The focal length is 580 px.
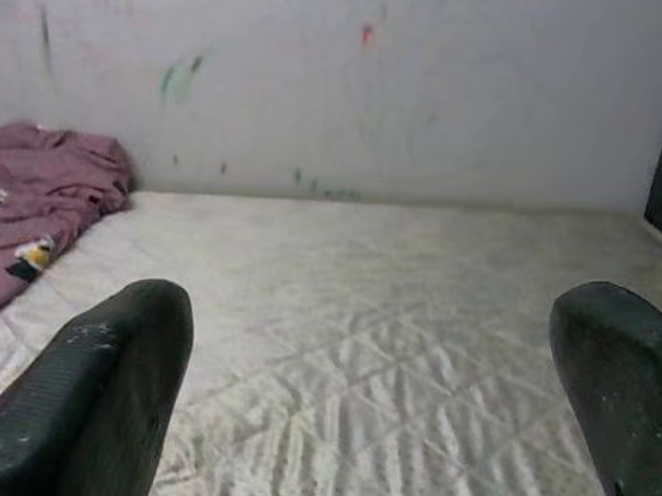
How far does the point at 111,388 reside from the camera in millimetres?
69

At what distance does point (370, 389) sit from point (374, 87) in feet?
2.569

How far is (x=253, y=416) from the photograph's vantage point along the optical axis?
0.679 metres

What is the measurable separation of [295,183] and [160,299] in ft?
4.309

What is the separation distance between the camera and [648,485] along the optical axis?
2.83 inches

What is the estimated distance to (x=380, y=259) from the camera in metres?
1.091

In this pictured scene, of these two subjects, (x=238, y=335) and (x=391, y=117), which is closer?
(x=238, y=335)

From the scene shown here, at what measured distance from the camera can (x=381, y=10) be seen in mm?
1232

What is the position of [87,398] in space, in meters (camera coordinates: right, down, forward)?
(-0.028, 0.017, 0.064)

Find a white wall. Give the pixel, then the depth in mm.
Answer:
(347, 54), 1271 mm

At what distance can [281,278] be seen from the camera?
1004 mm

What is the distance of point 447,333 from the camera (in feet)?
2.824

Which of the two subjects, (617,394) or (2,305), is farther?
(2,305)

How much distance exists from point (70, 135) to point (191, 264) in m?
0.549

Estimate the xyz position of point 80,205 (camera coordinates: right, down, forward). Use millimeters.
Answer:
(-518, -87, 1189)

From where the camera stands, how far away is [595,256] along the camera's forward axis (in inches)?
44.77

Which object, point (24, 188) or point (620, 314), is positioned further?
point (24, 188)

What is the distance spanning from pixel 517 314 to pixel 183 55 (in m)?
0.913
